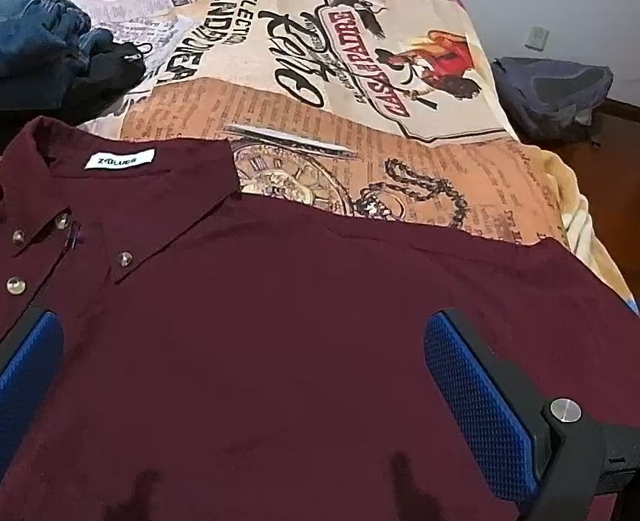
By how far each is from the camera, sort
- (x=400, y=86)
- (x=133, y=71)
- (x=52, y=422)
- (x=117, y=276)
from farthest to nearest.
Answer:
(x=400, y=86)
(x=133, y=71)
(x=117, y=276)
(x=52, y=422)

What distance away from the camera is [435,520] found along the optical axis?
0.18 meters

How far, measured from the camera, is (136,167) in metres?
0.33

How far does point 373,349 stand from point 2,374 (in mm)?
183

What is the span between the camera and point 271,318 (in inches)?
9.70

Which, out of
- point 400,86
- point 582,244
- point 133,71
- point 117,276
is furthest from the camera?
point 400,86

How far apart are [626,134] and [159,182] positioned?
1.99 m

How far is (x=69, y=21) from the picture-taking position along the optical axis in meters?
0.36

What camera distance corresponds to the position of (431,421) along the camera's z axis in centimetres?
21.0

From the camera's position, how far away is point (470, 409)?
94 mm

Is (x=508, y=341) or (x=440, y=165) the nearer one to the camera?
(x=508, y=341)

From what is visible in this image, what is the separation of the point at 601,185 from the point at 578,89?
0.33 m

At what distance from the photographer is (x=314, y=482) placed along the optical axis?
0.18 meters

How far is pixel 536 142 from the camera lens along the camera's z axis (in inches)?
54.79

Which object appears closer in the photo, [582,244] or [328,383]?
[328,383]

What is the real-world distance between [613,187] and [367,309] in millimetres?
1500

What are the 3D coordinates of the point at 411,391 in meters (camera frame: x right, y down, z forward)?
(0.047, 0.065, 0.219)

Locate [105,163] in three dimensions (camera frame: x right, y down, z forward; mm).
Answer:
(-174, -76, 335)

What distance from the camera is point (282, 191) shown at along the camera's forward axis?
0.36 meters

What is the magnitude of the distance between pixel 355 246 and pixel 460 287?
0.07 m

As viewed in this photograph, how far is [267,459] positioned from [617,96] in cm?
211.3

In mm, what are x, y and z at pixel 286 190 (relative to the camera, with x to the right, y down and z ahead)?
(-26, -55, 358)
